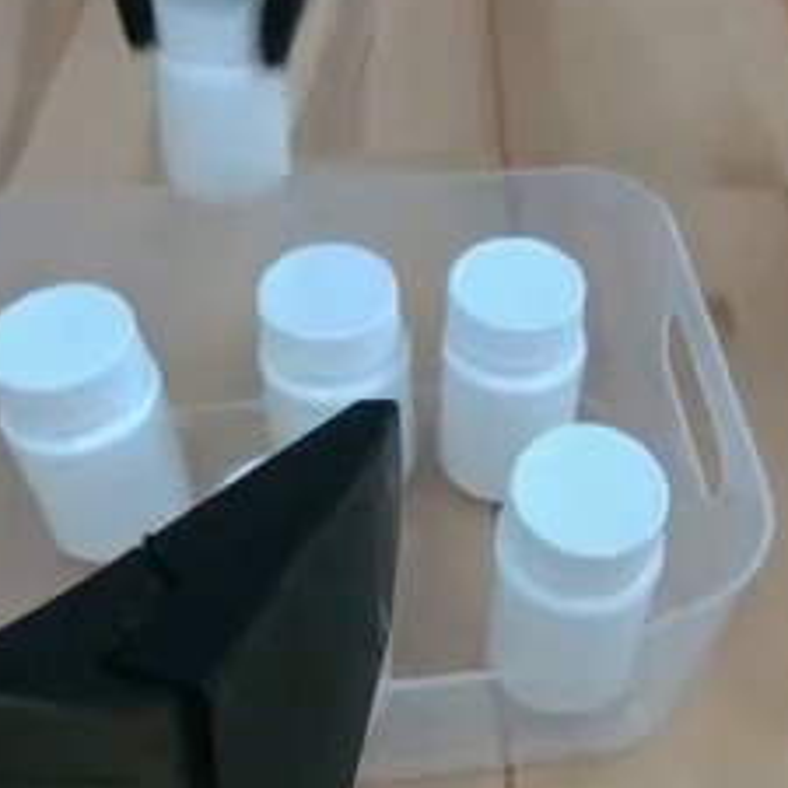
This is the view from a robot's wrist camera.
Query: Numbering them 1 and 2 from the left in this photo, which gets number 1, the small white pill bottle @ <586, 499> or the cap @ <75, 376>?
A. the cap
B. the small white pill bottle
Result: A. the cap
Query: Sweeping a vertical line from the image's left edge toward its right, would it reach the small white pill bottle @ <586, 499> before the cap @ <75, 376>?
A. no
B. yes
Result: A. no
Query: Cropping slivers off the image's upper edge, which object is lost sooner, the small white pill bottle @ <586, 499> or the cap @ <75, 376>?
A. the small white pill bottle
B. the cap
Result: B. the cap
